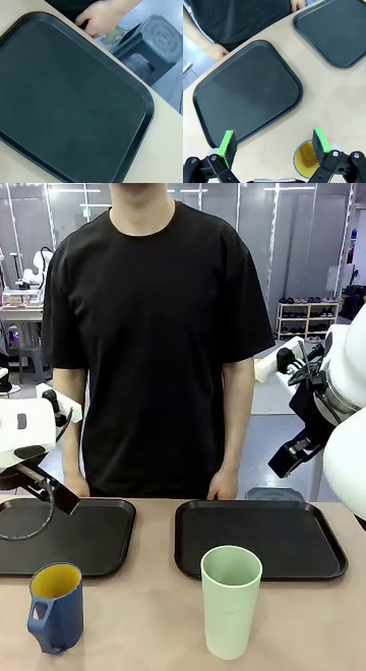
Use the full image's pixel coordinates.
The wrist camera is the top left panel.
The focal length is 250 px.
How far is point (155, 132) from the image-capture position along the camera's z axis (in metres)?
0.522

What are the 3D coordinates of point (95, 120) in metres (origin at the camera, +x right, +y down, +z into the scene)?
(0.009, 0.055, 0.474)

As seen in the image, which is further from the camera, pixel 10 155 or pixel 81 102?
pixel 81 102

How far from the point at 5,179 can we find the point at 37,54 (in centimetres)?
23.8

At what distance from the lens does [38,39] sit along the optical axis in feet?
1.584

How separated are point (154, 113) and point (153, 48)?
771 mm

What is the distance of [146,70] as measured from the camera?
135.7cm

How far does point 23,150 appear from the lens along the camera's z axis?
0.399 metres

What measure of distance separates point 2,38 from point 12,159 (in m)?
0.223

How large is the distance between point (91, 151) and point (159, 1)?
1.891 m

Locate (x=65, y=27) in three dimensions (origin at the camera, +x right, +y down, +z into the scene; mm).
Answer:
(-54, -133, 506)

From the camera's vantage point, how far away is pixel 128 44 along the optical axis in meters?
1.302

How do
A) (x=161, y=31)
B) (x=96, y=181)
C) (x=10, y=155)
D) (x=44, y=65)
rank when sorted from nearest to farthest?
1. (x=10, y=155)
2. (x=96, y=181)
3. (x=44, y=65)
4. (x=161, y=31)

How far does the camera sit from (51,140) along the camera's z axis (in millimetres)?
429

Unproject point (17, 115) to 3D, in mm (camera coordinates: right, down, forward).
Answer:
(-130, 40, 420)

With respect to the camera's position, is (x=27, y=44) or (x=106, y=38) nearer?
(x=27, y=44)

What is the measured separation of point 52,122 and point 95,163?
0.110 meters

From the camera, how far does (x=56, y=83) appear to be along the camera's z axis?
0.467 m

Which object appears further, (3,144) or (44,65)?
(44,65)

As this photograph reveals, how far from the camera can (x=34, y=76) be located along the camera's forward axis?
455 millimetres

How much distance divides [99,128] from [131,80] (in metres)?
0.131

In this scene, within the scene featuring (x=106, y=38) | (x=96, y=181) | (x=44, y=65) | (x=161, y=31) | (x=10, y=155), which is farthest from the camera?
(x=106, y=38)

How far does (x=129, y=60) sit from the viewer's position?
4.480 ft
